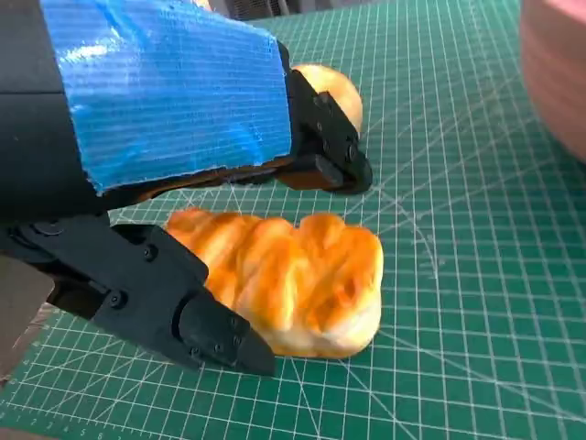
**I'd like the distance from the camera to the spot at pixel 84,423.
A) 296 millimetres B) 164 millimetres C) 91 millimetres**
B

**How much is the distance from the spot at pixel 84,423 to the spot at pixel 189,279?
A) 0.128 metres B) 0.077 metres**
A

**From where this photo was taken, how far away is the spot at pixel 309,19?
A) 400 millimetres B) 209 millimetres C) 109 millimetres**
A

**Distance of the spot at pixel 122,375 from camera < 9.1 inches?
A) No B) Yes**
B

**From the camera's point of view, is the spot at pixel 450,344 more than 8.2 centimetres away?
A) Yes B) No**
A

